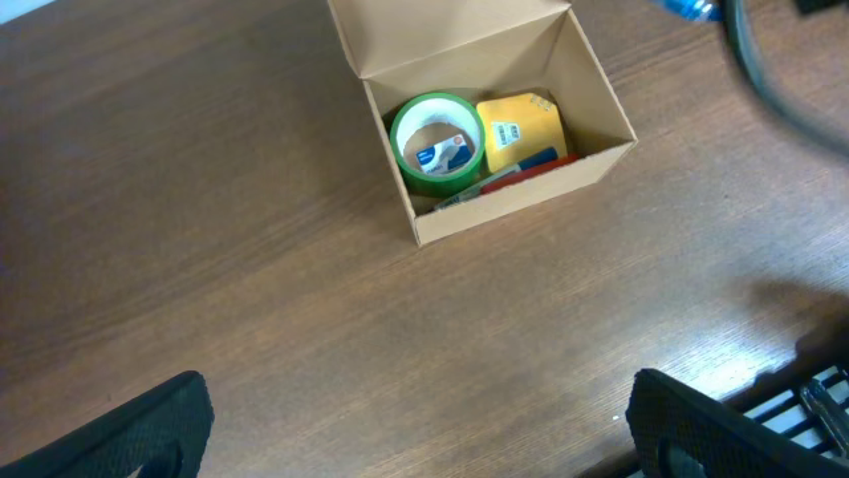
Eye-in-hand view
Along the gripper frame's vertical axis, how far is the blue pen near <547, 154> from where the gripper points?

Down: 39 mm

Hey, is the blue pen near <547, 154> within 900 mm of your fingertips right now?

Yep

